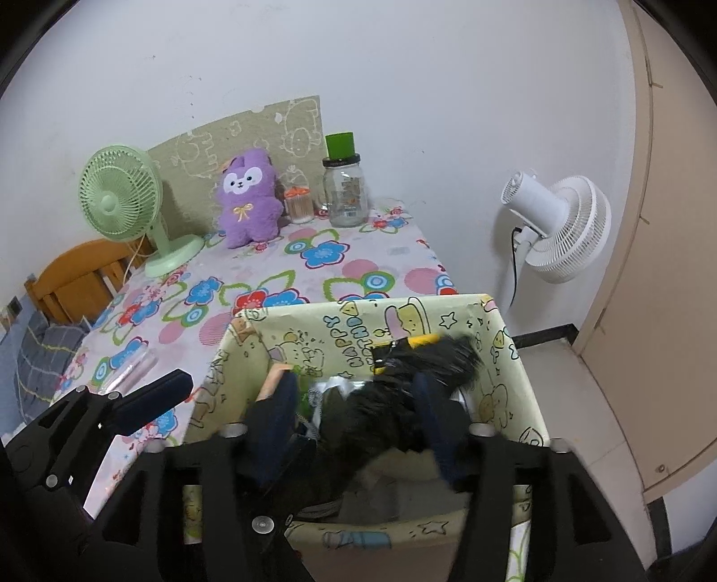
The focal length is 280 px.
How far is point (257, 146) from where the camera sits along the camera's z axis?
0.535 m

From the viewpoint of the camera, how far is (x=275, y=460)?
7.6 cm

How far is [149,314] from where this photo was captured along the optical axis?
39.7 centimetres

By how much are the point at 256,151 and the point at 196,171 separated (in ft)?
0.564

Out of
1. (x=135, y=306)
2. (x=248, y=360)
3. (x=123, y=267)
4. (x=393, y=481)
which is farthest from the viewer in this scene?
(x=123, y=267)

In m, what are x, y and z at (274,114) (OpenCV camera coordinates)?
(-0.184, -0.432, 0.491)

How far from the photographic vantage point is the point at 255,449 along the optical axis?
71mm

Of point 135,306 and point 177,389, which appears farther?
point 135,306

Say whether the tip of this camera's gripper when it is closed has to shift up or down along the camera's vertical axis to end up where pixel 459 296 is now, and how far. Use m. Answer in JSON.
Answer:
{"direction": "up", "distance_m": 0.044}

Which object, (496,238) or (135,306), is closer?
(135,306)

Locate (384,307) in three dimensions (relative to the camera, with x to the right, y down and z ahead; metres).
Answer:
(0.020, 0.001, 0.194)

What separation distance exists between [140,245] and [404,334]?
78.8 cm

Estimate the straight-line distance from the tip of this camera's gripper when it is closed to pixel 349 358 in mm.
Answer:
90

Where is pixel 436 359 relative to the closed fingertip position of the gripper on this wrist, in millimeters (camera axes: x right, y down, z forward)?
(48, -4, 34)

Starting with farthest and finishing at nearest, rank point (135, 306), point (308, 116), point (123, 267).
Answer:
point (123, 267), point (308, 116), point (135, 306)

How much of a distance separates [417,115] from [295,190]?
333mm

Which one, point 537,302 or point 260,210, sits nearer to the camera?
point 260,210

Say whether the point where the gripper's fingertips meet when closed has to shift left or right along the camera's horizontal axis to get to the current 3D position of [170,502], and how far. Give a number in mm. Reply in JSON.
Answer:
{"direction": "left", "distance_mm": 53}

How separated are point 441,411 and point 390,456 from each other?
112 millimetres

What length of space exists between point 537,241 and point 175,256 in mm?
856

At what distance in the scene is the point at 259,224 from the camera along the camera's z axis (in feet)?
1.700

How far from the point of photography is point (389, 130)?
53.7 cm

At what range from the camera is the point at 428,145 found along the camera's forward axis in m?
0.561

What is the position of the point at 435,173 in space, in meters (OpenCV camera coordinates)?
(0.196, -0.330, 0.607)

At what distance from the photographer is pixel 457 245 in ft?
2.418

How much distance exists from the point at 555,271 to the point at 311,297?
1.734 ft

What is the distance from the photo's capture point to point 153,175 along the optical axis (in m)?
0.371
